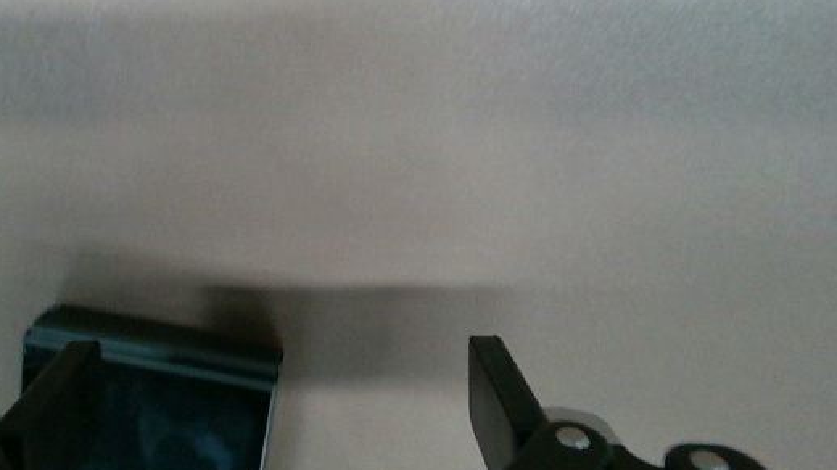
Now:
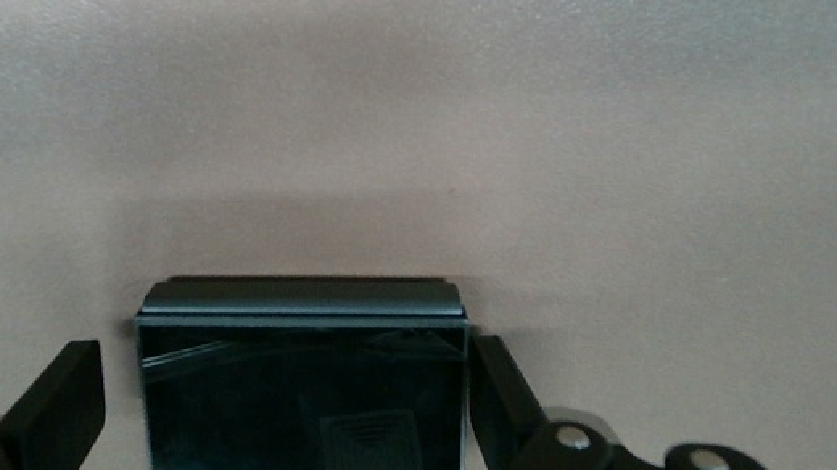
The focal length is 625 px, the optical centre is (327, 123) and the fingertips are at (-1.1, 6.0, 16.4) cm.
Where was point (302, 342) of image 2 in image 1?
[148, 375]
